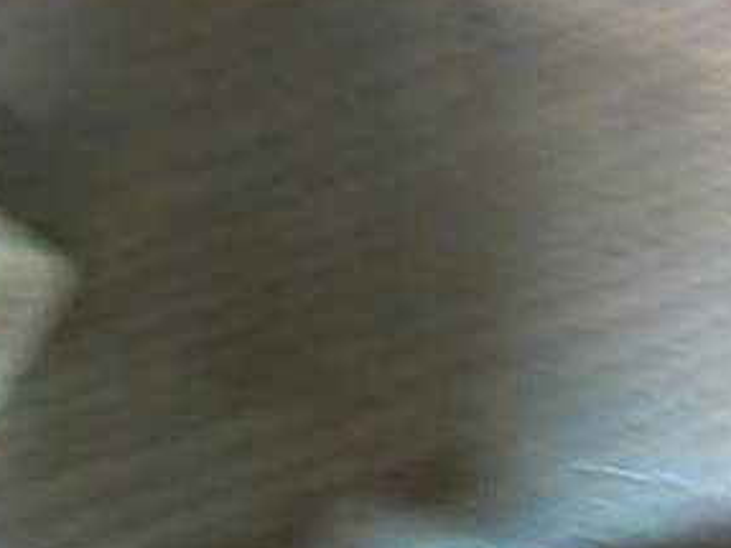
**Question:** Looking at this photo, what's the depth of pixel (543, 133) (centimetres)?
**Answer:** It's roughly 11.3cm from the lens.

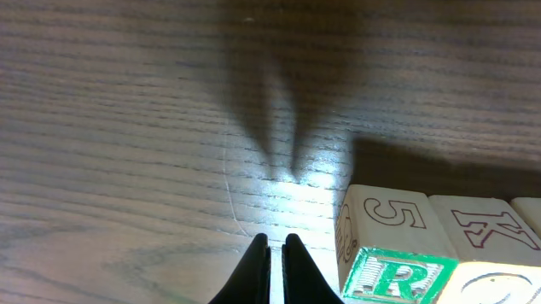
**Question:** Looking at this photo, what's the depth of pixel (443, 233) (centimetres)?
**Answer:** It's roughly 8.7cm from the lens.

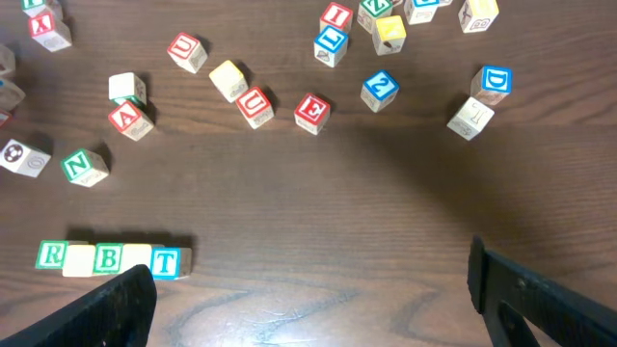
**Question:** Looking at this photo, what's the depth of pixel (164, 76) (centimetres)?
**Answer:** It's roughly 39.7cm from the lens.

